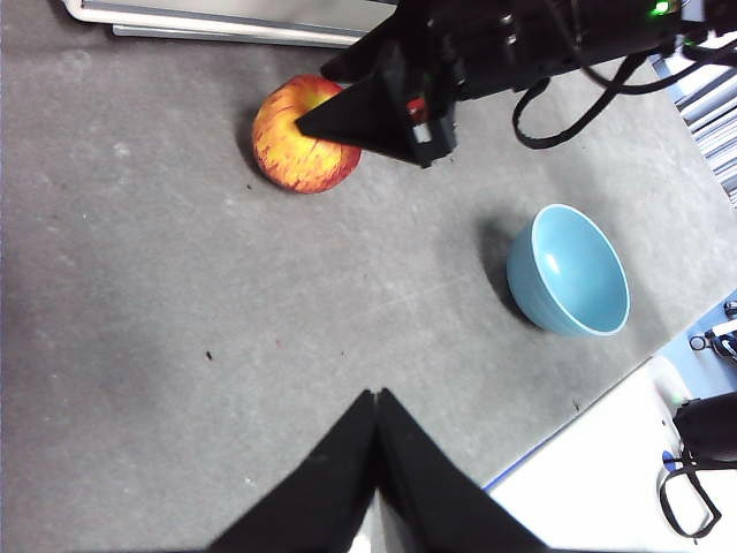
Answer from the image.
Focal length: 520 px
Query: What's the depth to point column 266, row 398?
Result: about 12.3 inches
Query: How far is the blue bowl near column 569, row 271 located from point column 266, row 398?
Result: about 12.9 inches
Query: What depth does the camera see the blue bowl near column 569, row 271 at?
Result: about 20.0 inches
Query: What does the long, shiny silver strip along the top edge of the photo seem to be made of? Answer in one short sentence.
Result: It seems to be made of metal.
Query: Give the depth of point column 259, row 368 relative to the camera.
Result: about 12.5 inches
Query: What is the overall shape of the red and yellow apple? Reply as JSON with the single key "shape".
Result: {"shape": "round"}
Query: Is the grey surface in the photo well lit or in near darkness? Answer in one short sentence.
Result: The grey surface is well lit.
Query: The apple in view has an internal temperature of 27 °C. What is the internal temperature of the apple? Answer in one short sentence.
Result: The apple's internal temperature is 27 °C.
